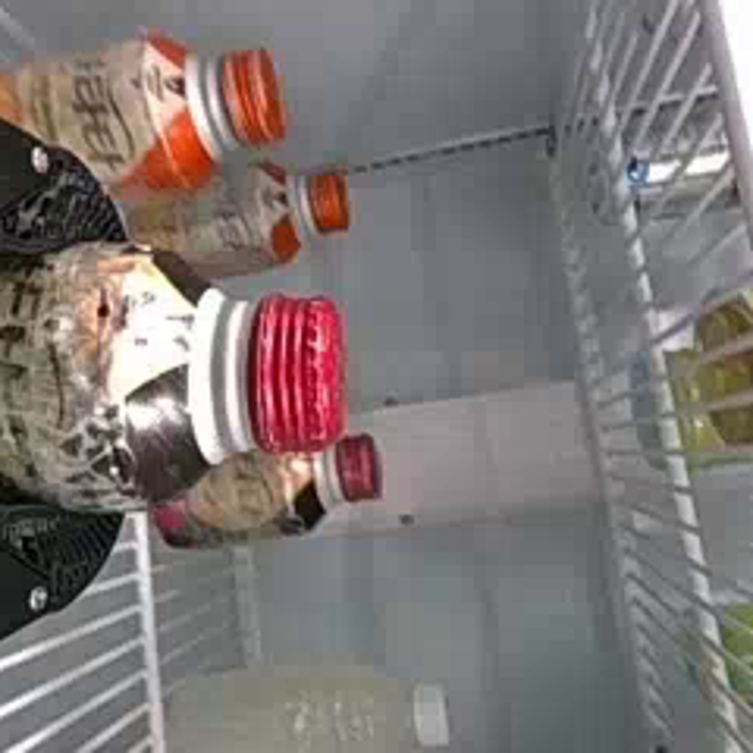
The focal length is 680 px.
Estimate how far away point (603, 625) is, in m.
0.496
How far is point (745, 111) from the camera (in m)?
0.178
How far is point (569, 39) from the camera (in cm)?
40.6
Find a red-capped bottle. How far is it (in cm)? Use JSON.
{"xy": [265, 497], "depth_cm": 36.6}
